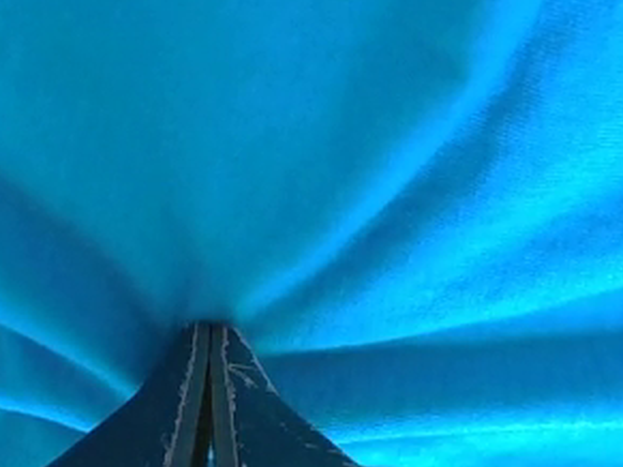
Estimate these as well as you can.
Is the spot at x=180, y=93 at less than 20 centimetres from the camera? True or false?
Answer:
true
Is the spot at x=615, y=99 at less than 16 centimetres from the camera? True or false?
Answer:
true
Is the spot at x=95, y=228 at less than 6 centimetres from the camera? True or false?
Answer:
false
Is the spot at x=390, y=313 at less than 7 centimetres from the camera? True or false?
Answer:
false
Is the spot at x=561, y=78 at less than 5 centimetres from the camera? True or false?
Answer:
false
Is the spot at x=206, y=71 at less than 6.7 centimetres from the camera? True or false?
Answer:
false
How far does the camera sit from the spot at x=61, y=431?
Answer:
around 15.1 centimetres
